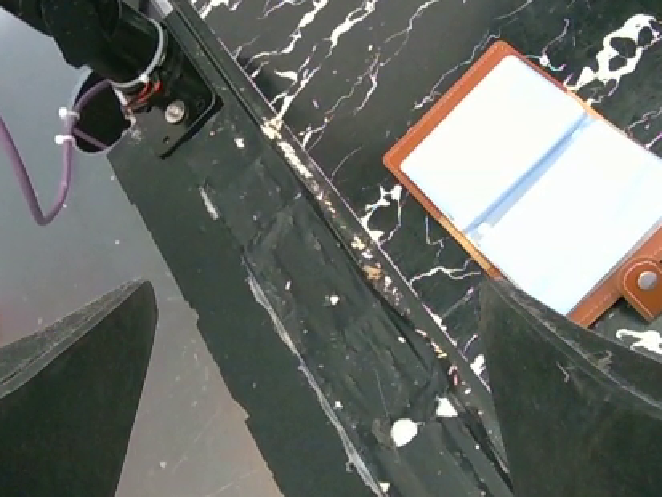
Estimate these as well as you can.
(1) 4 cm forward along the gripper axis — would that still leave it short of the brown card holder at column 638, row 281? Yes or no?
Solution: yes
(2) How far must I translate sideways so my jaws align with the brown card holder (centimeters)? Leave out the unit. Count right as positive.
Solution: 14.9
